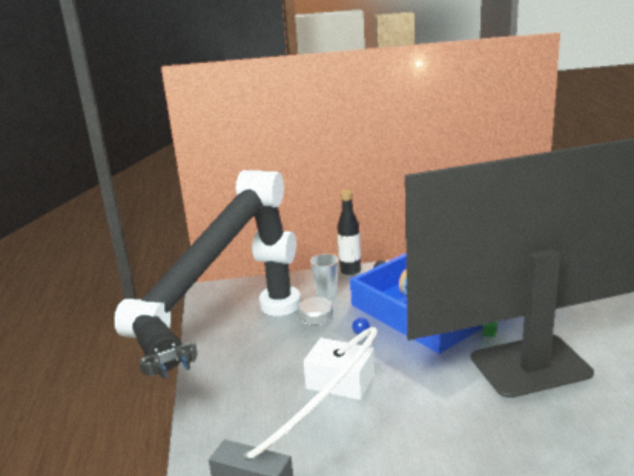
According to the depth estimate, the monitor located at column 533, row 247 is 1.40 m from the camera.
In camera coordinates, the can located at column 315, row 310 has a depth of 1.73 m.
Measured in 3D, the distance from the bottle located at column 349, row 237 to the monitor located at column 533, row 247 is 0.61 m.
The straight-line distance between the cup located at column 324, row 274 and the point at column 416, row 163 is 0.65 m.
